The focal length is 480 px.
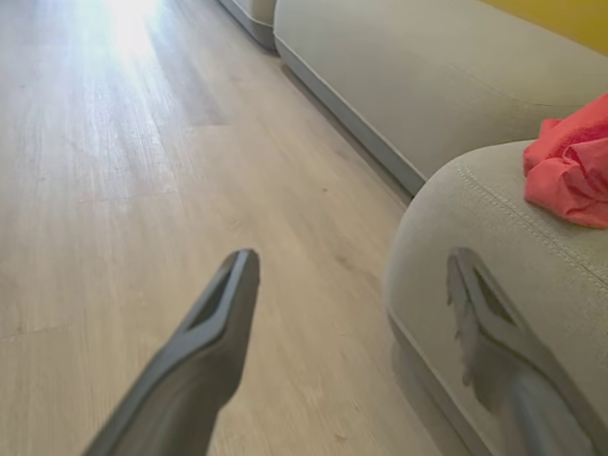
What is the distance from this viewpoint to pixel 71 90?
4.391ft

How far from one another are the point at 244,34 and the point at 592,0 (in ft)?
4.323

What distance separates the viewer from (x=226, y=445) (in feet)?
1.942

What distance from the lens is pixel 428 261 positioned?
537mm

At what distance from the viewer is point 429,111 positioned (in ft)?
2.952

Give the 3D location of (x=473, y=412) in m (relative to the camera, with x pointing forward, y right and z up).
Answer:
(0.493, 0.178, -0.196)

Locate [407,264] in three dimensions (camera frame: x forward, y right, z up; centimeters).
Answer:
(58.1, 12.7, -4.6)

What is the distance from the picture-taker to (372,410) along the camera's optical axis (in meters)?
0.643

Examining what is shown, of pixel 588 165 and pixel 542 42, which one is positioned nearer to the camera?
pixel 588 165

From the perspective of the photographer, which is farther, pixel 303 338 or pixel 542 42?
pixel 542 42

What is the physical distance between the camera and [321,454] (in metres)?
0.589

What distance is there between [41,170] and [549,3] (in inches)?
52.97

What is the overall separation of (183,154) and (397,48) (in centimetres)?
54.2

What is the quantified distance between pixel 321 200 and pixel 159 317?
17.16 inches

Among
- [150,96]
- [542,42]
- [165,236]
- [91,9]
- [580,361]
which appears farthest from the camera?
[91,9]

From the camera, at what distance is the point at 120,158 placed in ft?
3.575

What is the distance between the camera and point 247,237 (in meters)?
0.913

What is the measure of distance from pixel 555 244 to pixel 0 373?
2.207ft

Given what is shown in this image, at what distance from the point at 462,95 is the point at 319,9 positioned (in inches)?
26.08

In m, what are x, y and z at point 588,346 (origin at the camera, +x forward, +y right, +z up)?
(0.367, 0.232, -0.098)

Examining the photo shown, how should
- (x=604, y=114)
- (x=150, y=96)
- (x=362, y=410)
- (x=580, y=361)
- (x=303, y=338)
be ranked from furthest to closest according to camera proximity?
(x=150, y=96), (x=303, y=338), (x=362, y=410), (x=604, y=114), (x=580, y=361)

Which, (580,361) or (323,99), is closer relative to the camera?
(580,361)

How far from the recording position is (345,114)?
1243mm
